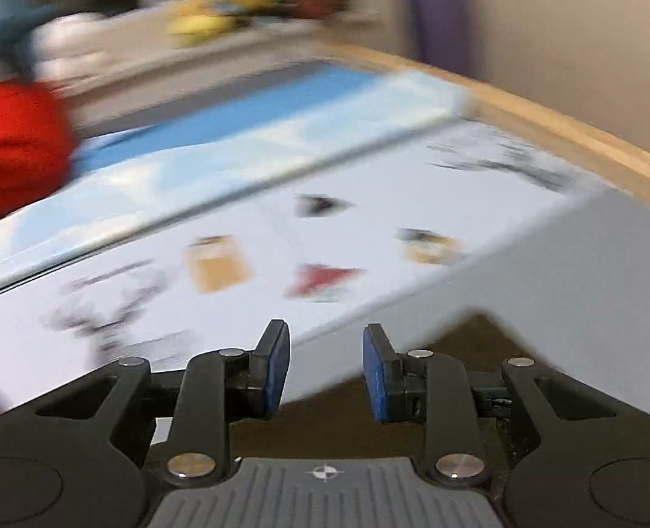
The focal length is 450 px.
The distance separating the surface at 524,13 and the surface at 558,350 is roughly 1043 millimetres.
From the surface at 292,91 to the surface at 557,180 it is 744 millimetres.
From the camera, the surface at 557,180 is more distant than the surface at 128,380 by 505 millimetres.
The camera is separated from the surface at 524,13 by 1013 millimetres.
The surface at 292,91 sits 1109 millimetres from the camera.
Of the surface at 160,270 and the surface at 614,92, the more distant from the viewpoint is the surface at 614,92.
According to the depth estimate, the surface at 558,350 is 368 millimetres from the camera.
